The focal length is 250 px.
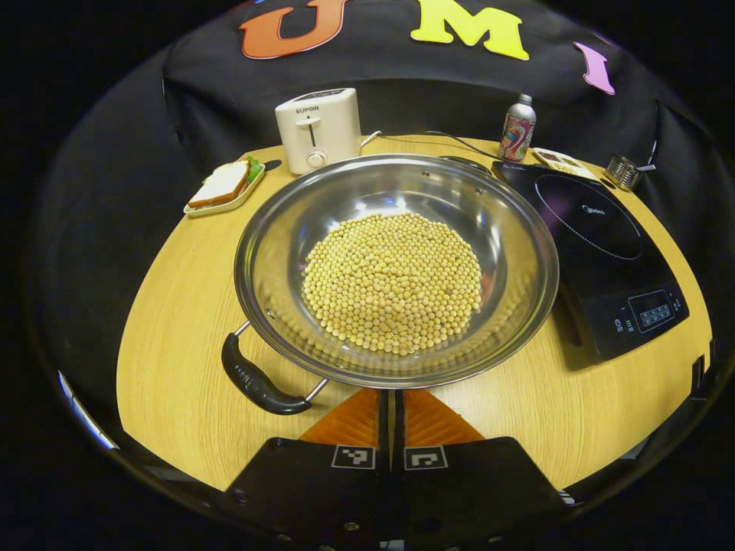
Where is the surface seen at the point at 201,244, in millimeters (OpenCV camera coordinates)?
(-260, -55, 316)

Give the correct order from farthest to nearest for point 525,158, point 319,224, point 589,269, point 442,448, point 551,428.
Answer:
1. point 525,158
2. point 319,224
3. point 589,269
4. point 551,428
5. point 442,448

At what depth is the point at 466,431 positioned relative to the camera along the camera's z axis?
78 mm

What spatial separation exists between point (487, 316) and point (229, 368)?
0.626 feet

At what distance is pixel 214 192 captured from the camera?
0.345m

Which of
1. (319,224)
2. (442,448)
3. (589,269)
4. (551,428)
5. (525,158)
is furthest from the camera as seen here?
(525,158)

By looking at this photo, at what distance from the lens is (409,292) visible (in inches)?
8.31

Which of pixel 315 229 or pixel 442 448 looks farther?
pixel 315 229

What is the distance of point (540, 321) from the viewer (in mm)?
120

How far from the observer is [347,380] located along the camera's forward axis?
116 mm

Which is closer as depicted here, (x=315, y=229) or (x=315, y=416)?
(x=315, y=416)

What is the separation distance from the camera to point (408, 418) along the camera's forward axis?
0.097 metres

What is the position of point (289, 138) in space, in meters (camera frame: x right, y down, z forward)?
(-0.140, -0.257, 0.337)

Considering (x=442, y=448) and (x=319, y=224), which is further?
(x=319, y=224)

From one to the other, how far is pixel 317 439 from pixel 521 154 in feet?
1.862

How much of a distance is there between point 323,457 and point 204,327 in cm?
23.5

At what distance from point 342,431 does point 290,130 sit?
0.433 m

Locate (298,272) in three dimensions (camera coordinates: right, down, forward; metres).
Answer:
(-0.066, -0.003, 0.226)

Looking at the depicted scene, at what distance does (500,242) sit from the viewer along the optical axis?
208mm

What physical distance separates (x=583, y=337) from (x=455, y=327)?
11.6cm

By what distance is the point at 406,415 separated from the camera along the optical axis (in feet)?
0.326

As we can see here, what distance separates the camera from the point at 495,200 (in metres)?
0.211

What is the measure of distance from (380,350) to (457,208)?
0.604 ft
